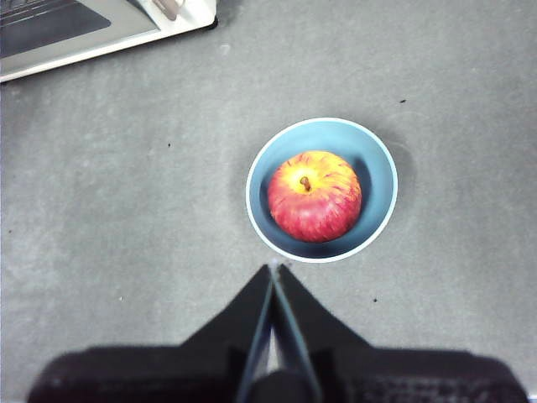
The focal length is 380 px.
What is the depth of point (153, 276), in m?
0.379
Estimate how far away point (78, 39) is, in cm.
43.2
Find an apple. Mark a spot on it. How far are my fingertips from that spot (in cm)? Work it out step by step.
Where the fingertips would meet: at (274, 273), depth ≈ 13.4 cm
Apple: at (314, 196), depth ≈ 28.5 cm
Forward = object depth - fingertip depth = 28.5 - 13.4 = 15.1 cm
Right of the fingertips ≈ 3.0 cm
Down from the fingertips ≈ -2.9 cm
Total distance = √(forward² + right² + down²) = √(15.1² + 3.0² + (-2.9)²) = 15.7 cm
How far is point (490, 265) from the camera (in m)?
0.302
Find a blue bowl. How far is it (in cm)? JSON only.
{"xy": [377, 176], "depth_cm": 31.0}
